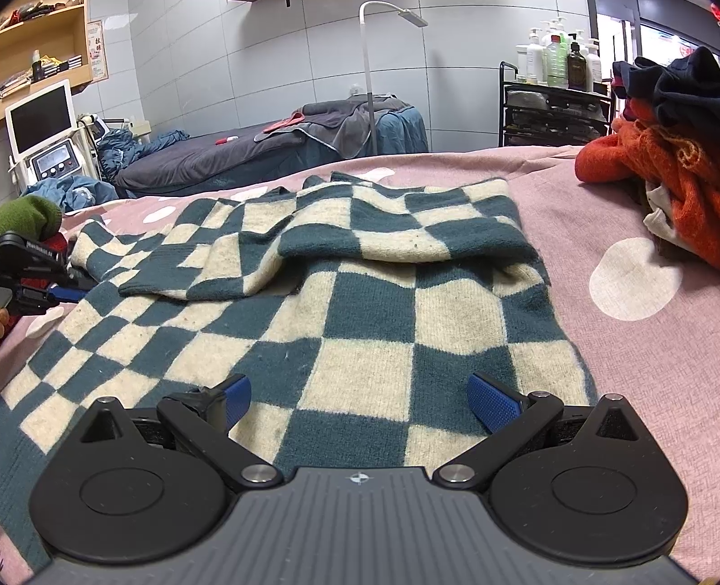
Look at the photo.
Determine whether the surface at (602, 192) is located at a distance greater than 15 cm from the camera. Reply YES or NO.
YES.

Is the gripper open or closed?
Open

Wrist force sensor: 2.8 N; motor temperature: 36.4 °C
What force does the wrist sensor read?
The wrist force sensor reads 2.8 N.

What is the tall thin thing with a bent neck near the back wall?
It looks like a floor lamp with a curved neck.

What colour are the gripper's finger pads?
Blue

